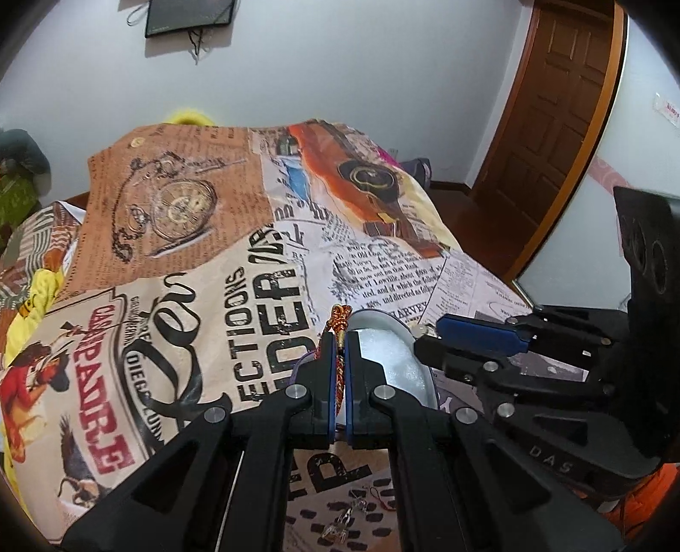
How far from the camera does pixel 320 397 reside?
77mm

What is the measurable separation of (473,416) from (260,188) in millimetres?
441

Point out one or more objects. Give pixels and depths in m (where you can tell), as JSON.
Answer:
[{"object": "newspaper-print sheet", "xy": [239, 272], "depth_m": 0.242}, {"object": "heart-shaped tin", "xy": [399, 362], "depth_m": 0.185}, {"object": "wooden door", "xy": [547, 127]}]

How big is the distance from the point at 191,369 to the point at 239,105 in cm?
128.1

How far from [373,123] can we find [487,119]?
3.361 ft

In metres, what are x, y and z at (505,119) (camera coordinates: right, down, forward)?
(1.236, -1.168, 1.417)

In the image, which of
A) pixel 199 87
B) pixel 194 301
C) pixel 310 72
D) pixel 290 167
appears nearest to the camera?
pixel 194 301

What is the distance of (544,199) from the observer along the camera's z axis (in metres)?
1.33

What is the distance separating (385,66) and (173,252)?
141.9 centimetres

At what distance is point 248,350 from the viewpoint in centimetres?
19.1

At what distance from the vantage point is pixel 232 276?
244 millimetres

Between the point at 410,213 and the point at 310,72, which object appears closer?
the point at 410,213

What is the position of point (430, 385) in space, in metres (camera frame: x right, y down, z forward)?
(0.063, 0.077, 0.165)

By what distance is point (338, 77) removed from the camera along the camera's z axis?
3.509ft

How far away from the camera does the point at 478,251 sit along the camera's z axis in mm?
1491

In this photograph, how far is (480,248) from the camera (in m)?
1.52

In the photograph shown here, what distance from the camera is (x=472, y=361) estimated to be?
10.9cm
